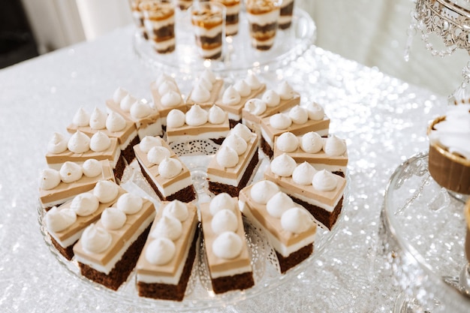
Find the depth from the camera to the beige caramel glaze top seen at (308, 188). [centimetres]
Approx. 67.7 centimetres
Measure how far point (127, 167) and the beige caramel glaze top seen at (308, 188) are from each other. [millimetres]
Approx. 238 millimetres
